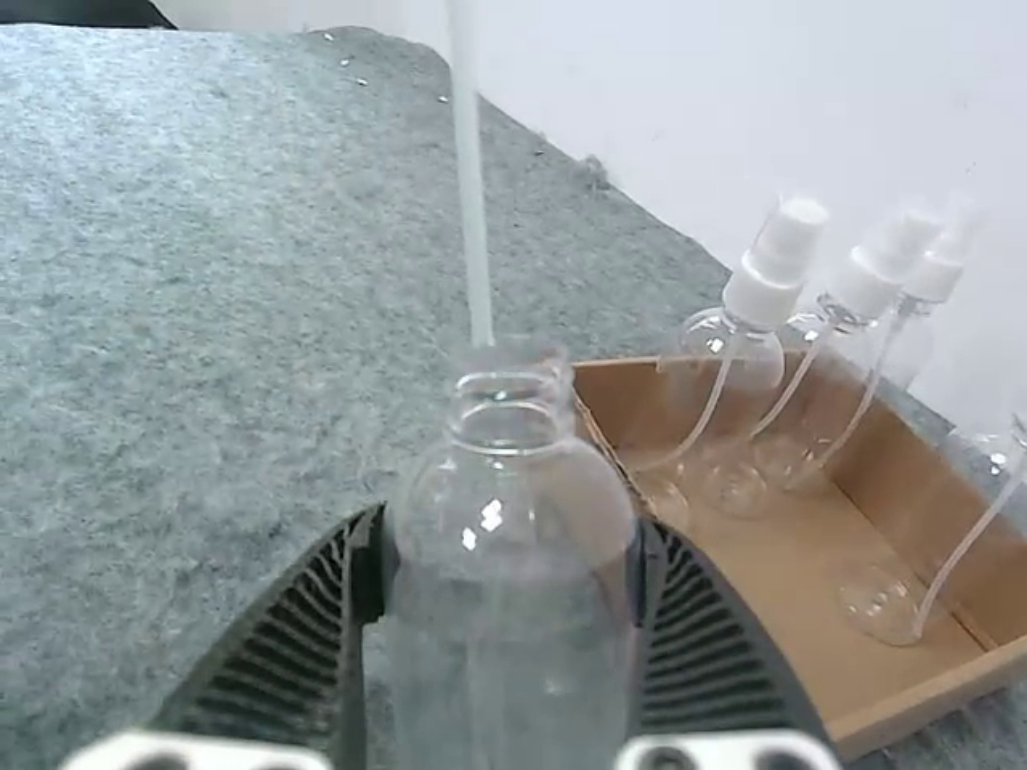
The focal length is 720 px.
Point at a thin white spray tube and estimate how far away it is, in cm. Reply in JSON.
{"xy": [461, 47], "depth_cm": 70.9}
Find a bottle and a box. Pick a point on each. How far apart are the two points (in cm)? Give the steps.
Bottle: at (511, 522), depth ≈ 11.7 cm
Box: at (979, 621), depth ≈ 31.7 cm
Gap across the image ≈ 21.5 cm
Depth gap = 31.7 - 11.7 = 20.0 cm
Total distance = √(gap across the image² + depth gap²) = √(21.5² + 20.0²) = 29.4 cm
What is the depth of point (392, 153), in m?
0.56
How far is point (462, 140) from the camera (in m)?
0.60
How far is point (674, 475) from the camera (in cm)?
36.2
